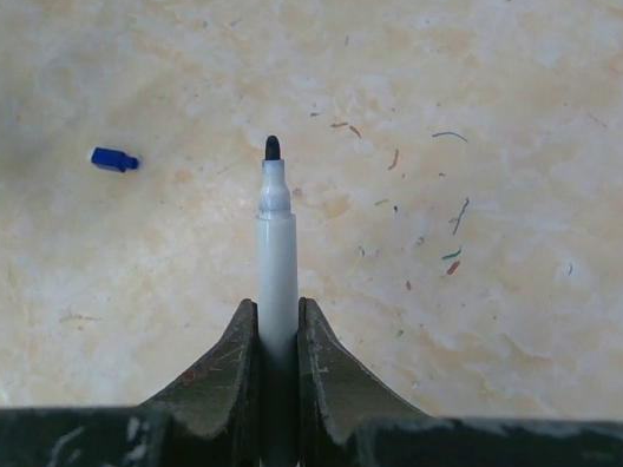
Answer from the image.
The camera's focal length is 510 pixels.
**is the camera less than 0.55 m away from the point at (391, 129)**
yep

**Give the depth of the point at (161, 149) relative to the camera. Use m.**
Its depth is about 0.368 m.

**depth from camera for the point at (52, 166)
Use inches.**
Its depth is about 15.1 in.

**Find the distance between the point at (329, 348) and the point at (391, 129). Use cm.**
I'd say 25.4 cm.

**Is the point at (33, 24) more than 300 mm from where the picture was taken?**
yep

